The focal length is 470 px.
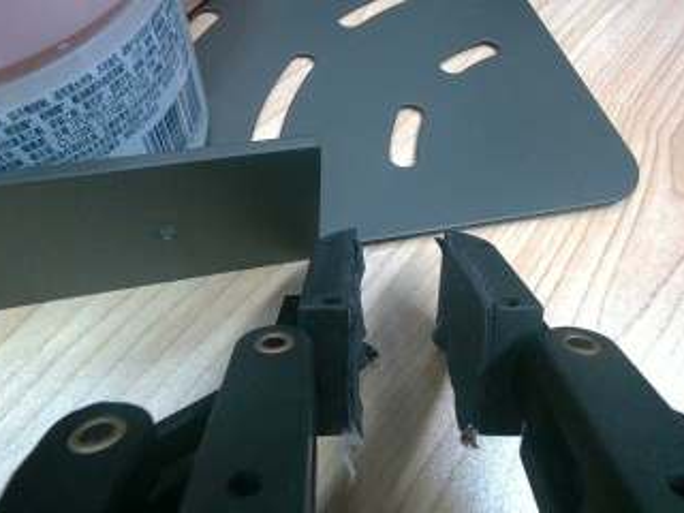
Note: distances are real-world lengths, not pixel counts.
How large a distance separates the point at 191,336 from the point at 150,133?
46 millimetres

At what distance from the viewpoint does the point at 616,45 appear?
169 millimetres

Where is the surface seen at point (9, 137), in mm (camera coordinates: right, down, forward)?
(-56, -20, 80)

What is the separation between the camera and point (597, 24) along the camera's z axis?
0.176m

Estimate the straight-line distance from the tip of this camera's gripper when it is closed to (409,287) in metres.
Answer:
0.004

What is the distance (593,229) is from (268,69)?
111 millimetres

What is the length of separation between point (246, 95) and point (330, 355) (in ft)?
0.336

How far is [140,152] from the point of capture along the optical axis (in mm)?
101

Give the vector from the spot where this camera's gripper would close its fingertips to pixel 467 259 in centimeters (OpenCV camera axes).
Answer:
(0.9, -0.7, -3.0)

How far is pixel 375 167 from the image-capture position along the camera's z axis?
133mm

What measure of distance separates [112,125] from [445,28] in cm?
12.6

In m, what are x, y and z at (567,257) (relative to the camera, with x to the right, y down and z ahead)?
(0.060, 0.000, 0.122)

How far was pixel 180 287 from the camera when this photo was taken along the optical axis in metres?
0.114

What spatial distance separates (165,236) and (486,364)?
0.226ft

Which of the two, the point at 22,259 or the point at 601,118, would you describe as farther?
the point at 601,118

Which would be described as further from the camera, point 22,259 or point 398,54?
point 398,54

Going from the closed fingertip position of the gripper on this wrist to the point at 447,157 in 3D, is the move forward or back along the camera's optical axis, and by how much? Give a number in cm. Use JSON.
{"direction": "forward", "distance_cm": 2.3}

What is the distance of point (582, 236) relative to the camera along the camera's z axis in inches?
4.94

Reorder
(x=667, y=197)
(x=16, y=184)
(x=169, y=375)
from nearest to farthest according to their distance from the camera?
(x=16, y=184)
(x=169, y=375)
(x=667, y=197)

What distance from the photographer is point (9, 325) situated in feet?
0.351

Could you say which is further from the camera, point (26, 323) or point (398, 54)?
point (398, 54)

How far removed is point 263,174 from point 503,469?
7.7 centimetres

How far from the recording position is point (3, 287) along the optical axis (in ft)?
0.334

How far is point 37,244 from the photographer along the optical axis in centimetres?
9.2

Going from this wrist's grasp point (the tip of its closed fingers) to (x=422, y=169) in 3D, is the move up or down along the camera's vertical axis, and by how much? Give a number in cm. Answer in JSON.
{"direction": "up", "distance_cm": 3.2}

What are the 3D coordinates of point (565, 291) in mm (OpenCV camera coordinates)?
(57, 9, 117)

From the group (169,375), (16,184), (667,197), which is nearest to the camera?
(16,184)
